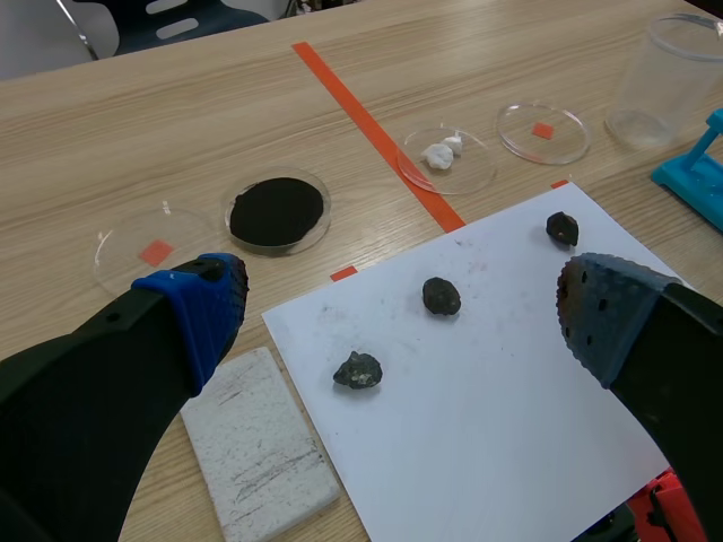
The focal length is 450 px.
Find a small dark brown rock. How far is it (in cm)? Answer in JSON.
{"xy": [563, 230], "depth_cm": 34.8}
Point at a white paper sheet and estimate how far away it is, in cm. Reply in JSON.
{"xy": [486, 437], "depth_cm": 26.7}
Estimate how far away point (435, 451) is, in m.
0.261
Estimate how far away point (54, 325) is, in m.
0.300
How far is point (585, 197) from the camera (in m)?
0.390
